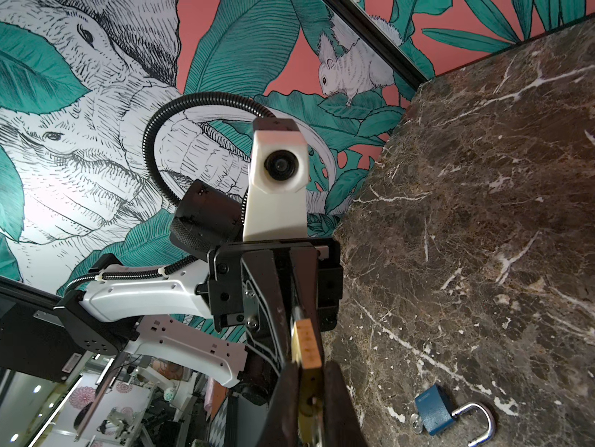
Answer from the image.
What is the distance between pixel x=445, y=215 and pixel x=420, y=75, measured point to point? (in cm) Answer in a sentence.
=> That's roughly 49.5 centimetres.
Which lies at a shorter distance from the camera: pixel x=586, y=362 or pixel x=445, y=215? Tell me briefly.
=> pixel x=586, y=362
Find the depth of pixel x=330, y=293. (in cm) Tell me briefly.
=> Somewhere near 20.3 centimetres.
Is pixel x=504, y=247 nearer than 60 centimetres to the camera or not?
=> yes
Measure the straight-line distance from pixel x=504, y=247 to pixel x=330, y=293. (in cm) Tell me briefly.
=> Just about 25.0 centimetres.
Estimate how far from the lens pixel x=420, y=75 is. (in cm) Tell me briefly.
=> Maybe 70.5 centimetres.
What's the z-distance of pixel x=212, y=26 from the camera? (in cm) Tell me briefly.
=> Approximately 62.6 centimetres.
How much distance separates the camera from pixel x=327, y=111? (in cm) Tell me briefly.
=> Roughly 71.7 centimetres from the viewpoint.
